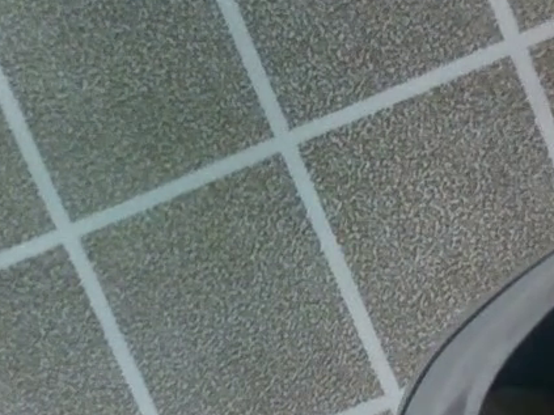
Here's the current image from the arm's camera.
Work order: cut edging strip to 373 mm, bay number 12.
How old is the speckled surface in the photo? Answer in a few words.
Can't tell from the photo.

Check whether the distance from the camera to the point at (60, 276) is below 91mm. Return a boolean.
false

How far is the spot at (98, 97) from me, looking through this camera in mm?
191mm

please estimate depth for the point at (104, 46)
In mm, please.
190mm

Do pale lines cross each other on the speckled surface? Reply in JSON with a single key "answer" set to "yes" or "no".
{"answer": "yes"}

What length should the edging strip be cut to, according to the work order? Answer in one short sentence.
The edging strip should be cut to 373 mm.

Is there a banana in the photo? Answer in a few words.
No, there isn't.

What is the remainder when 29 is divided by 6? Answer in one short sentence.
The remainder is 5.

